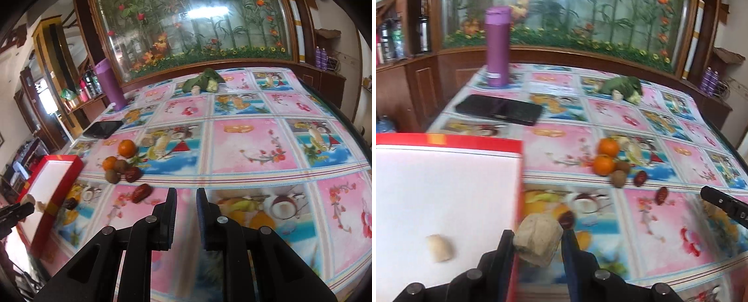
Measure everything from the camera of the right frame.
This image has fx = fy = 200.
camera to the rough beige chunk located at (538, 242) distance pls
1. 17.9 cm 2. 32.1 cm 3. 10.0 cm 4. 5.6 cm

3. 10.0 cm

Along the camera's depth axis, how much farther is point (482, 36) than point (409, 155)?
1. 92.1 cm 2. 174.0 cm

1. 92.1 cm

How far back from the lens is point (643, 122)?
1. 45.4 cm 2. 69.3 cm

1. 45.4 cm

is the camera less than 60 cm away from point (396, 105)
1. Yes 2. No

2. No

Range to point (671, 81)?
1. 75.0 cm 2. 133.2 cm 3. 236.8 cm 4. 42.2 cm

2. 133.2 cm

